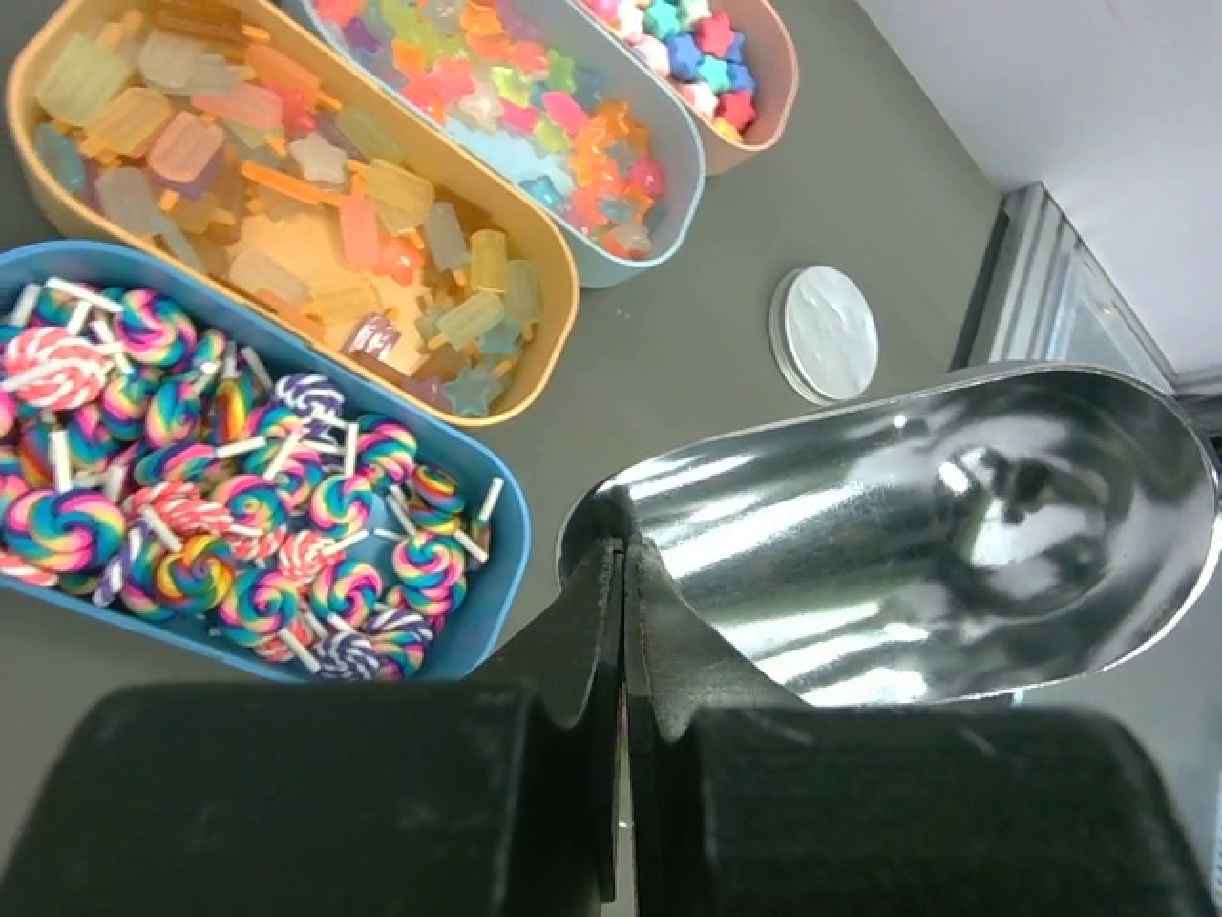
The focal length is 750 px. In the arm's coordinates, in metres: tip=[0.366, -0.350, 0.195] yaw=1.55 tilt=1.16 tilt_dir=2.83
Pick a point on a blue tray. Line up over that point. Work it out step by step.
Blue tray: at (100, 262)
Where the gripper would land: (404, 582)
Offset right in the image ≈ -0.105 m
Offset up in the image ≈ 0.094 m
Image right, in the arm's axes = (cos(yaw), sin(yaw)) = (cos(1.55), sin(1.55)) = (0.021, 1.000)
Image up, in the arm's axes = (-sin(yaw), cos(yaw)) = (-1.000, 0.021)
Move = offset right × image right + offset up × image up = -0.105 × (0.021, 1.000) + 0.094 × (-1.000, 0.021) = (-0.096, -0.103) m
New position = tip + move = (0.366, -0.350) + (-0.096, -0.103) = (0.270, -0.453) m
Length of the move = √((-0.096)² + (-0.103)²) = 0.141 m
Lined up to begin with (within 0.02 m)? 0.141 ≥ 0.02, so no
